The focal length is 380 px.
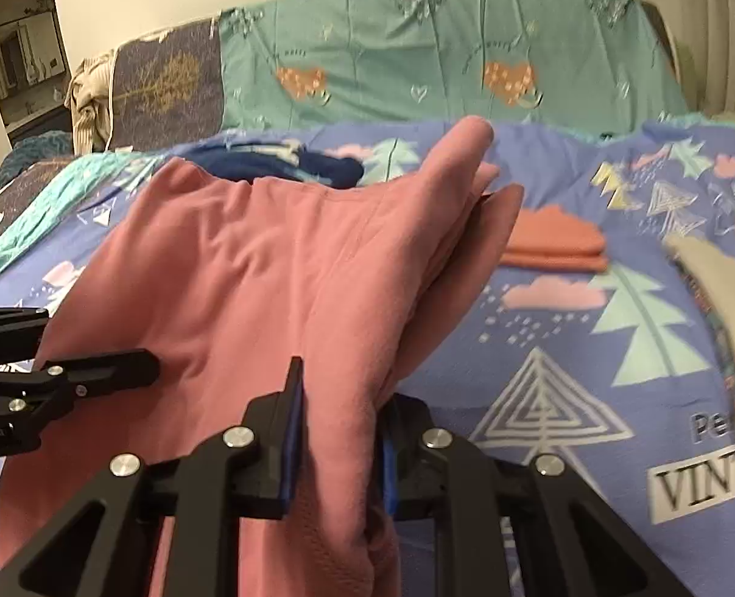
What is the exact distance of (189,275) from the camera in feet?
0.601

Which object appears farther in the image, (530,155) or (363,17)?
(363,17)

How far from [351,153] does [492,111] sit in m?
0.498

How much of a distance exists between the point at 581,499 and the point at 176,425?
0.159 meters

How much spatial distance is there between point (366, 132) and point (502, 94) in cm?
45.6

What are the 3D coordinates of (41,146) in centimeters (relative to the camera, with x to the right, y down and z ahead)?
(-116.4, -52.9, 87.5)

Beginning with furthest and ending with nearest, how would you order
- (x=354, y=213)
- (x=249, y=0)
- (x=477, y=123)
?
(x=249, y=0), (x=354, y=213), (x=477, y=123)

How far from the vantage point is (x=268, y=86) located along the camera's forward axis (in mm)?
951

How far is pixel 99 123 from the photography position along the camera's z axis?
1077mm

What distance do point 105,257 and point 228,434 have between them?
0.128 m

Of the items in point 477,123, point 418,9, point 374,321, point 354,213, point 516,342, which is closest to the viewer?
point 374,321

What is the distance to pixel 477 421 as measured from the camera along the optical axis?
0.210 metres

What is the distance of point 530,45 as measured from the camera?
775mm

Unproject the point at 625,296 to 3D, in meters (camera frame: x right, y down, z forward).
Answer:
(0.217, 0.002, 0.259)

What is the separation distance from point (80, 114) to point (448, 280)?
1662 millimetres

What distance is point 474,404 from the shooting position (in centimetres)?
21.9

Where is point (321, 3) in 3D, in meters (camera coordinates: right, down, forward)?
(-0.116, -0.870, 0.848)

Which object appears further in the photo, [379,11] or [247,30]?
[247,30]

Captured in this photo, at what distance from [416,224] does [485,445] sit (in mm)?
154

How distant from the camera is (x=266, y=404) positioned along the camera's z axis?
0.094m

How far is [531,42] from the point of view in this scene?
0.771 meters

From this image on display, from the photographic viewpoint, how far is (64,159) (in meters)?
0.755

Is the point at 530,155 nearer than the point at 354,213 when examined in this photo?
No
